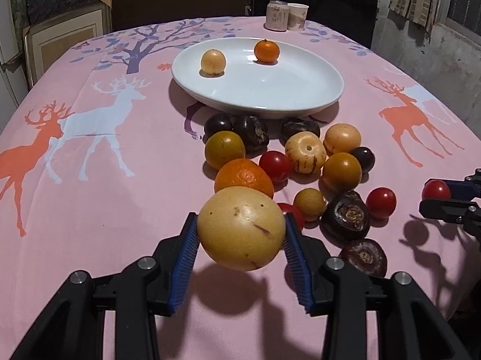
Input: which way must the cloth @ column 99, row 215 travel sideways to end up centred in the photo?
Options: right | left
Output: right
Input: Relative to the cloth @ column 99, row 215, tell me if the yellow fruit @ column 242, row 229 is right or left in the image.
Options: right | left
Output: right
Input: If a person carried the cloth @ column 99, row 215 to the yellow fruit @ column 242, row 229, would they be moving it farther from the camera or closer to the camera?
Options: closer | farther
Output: closer
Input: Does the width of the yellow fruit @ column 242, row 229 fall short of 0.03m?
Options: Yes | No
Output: No
